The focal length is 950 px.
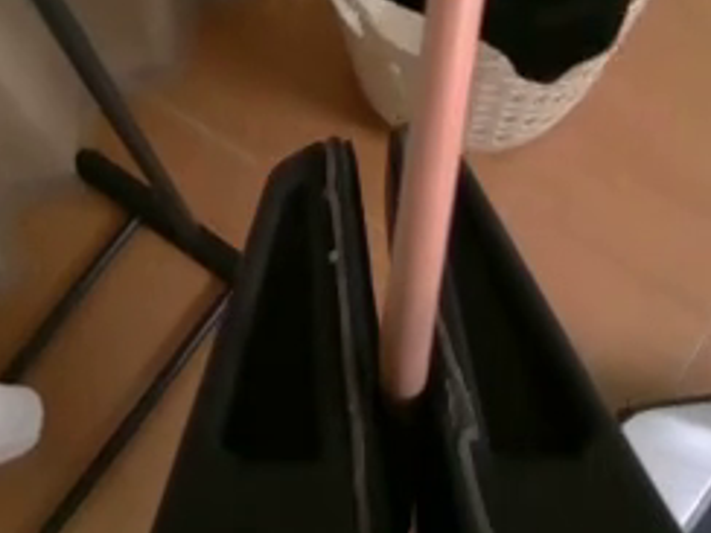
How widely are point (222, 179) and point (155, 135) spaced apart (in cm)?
11.6

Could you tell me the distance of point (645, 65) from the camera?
4.374 ft

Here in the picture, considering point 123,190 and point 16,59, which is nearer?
point 16,59

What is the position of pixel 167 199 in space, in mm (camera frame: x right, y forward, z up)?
(-213, 1062, 76)

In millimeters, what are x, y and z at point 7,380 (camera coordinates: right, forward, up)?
(-435, 1173, -140)

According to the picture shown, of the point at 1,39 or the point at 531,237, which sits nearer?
the point at 1,39

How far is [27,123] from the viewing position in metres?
1.108

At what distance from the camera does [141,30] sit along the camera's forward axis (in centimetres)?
119.7

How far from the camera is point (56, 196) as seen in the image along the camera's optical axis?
4.125ft

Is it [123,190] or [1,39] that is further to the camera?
[123,190]

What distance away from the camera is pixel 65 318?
3.942 feet

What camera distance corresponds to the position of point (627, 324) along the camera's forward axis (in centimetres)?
122.8

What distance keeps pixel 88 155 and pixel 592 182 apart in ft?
2.204

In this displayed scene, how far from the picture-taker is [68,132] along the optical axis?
47.27 inches

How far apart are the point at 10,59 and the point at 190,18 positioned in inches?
14.28

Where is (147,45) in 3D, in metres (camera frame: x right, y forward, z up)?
(-0.278, 1.238, 0.293)

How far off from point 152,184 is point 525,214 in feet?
1.671

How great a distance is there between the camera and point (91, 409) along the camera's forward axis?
1.171 m

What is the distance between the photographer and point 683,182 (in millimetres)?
1283

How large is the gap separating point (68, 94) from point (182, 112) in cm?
18.9

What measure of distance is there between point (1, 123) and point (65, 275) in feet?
0.786
